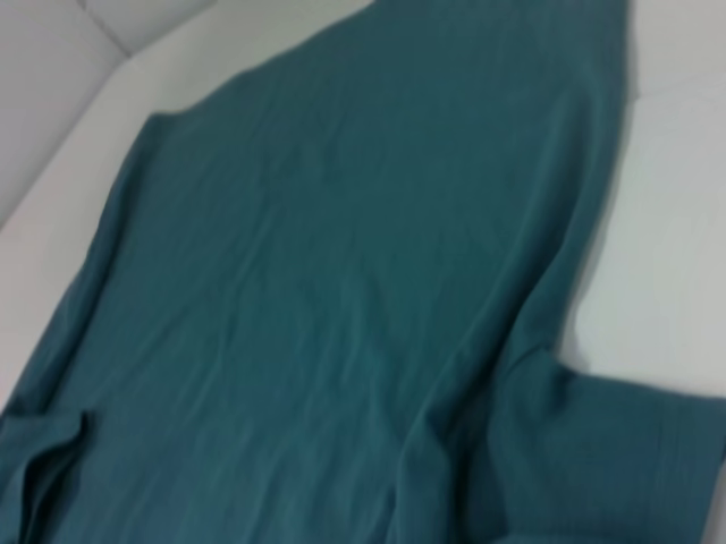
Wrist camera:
1. please estimate depth for the spot at pixel (58, 355)
No need to be exact. Say it as you would aloud.
fifty-three centimetres
2. Any idea how far the spot at pixel (58, 355) is from the spot at pixel (250, 306)? No need to be exact. Say it as you would aloud.
nineteen centimetres
3. I'd like to know which is nearer the camera: the spot at pixel (250, 306) or the spot at pixel (609, 185).
the spot at pixel (609, 185)
4. depth of the spot at pixel (611, 195)
No need to be exact. Say it as you would aloud.
thirty-one centimetres
5. Could you check which is nearer to the camera, the spot at pixel (418, 375) or the spot at pixel (213, 309)?
the spot at pixel (418, 375)
6. camera to the spot at pixel (498, 217) distance pls
No need to be exact. Say it as you would aloud.
thirty-five centimetres
